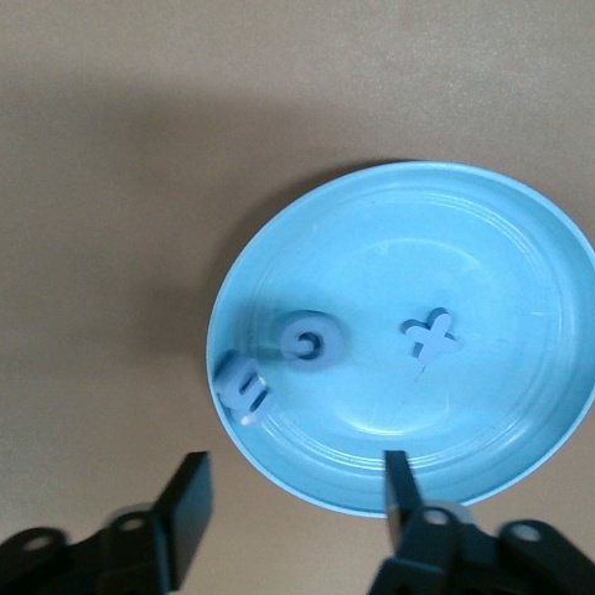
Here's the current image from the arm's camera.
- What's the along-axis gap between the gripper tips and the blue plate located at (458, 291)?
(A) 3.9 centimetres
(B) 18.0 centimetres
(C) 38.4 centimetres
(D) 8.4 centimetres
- D
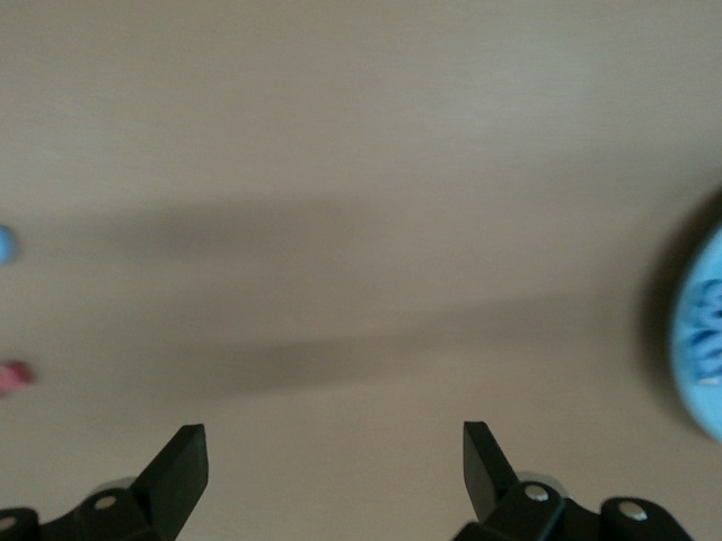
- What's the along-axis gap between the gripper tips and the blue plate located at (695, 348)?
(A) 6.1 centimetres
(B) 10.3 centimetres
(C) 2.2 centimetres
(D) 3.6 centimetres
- B
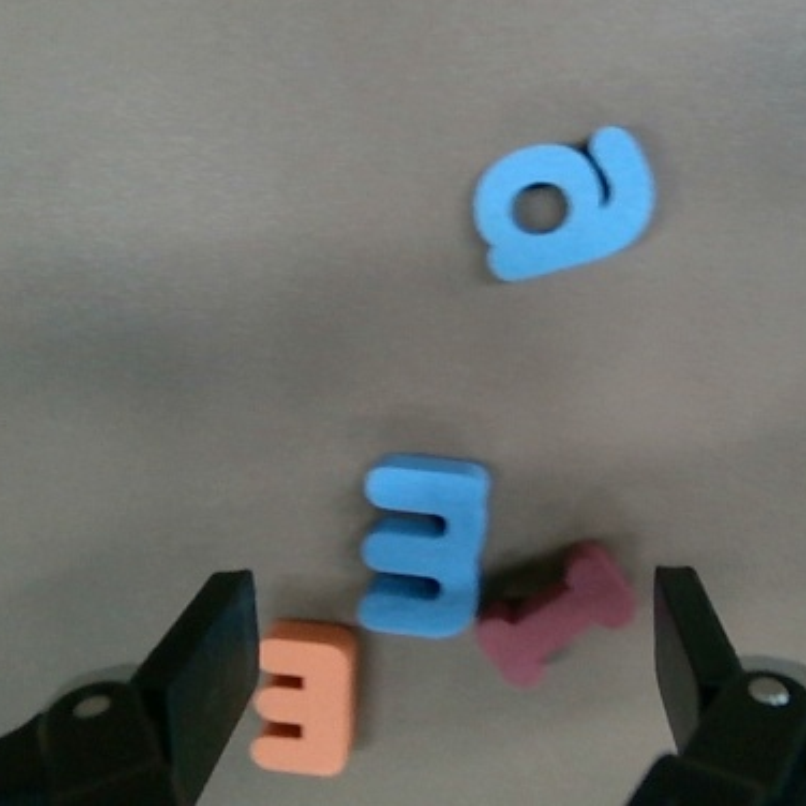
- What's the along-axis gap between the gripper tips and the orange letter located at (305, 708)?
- 0.9 centimetres
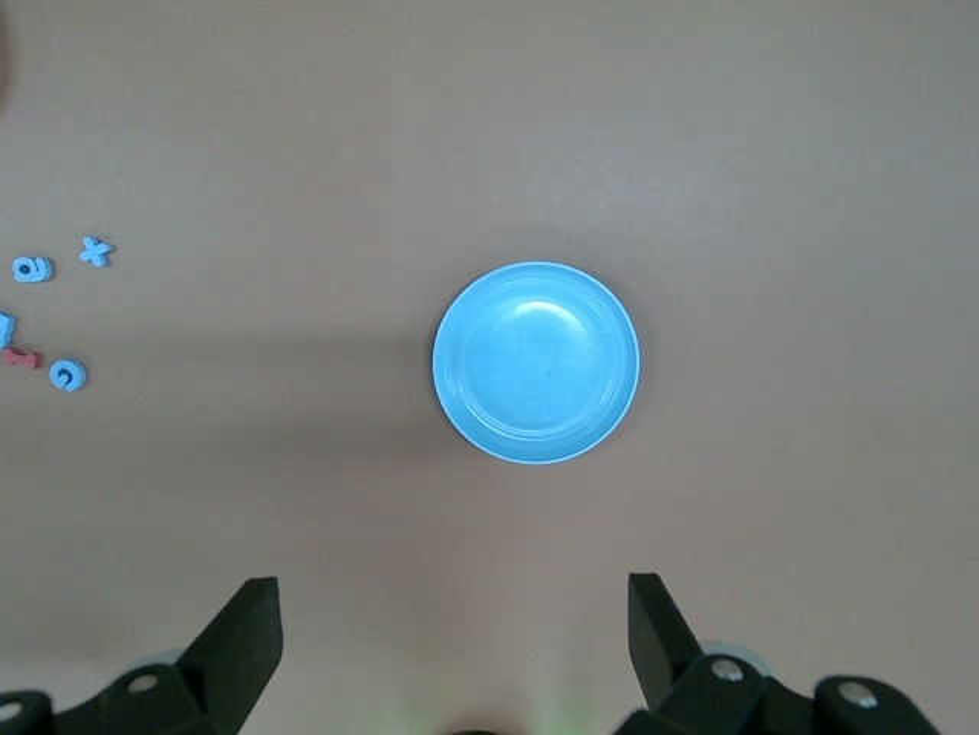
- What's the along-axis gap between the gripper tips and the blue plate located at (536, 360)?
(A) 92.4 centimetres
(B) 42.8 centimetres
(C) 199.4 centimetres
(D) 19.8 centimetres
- B
